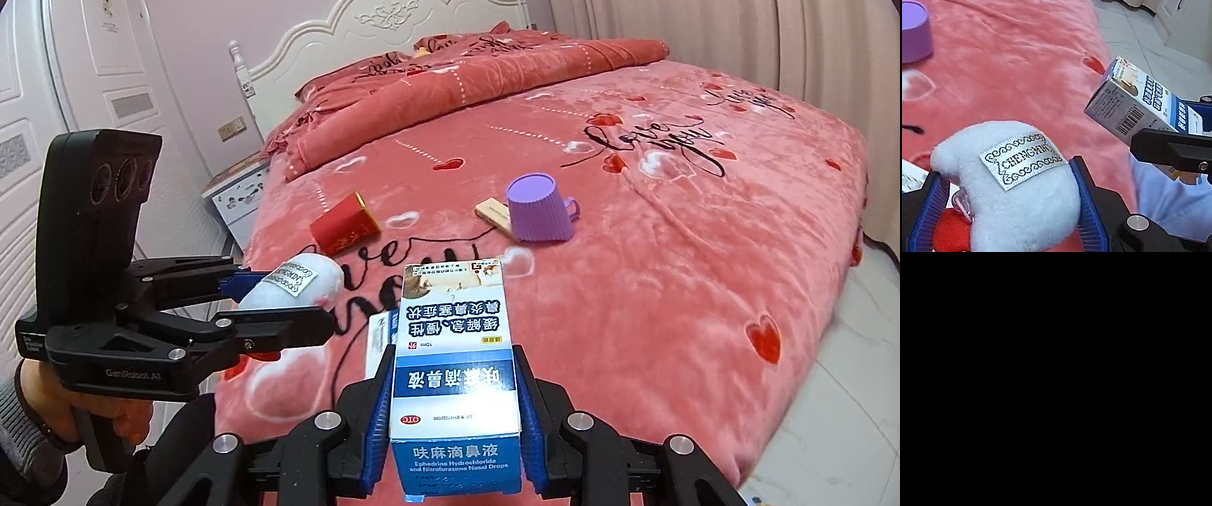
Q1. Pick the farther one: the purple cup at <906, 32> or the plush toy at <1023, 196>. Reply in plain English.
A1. That would be the purple cup.

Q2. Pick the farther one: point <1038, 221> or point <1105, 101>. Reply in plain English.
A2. That would be point <1105, 101>.

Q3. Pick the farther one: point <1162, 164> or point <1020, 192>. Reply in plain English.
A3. That would be point <1162, 164>.

